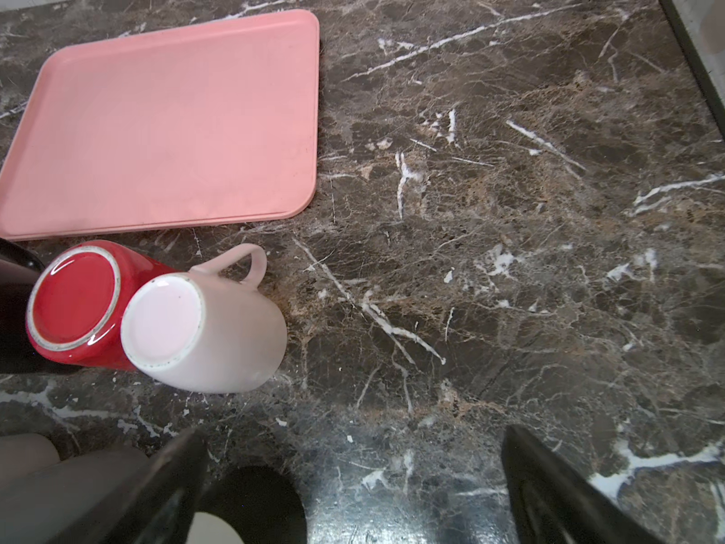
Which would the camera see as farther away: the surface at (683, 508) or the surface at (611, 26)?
The surface at (611, 26).
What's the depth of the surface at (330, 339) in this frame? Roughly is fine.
264 millimetres.
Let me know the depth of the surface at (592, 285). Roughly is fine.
256 millimetres.
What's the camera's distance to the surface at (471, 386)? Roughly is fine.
242 millimetres.
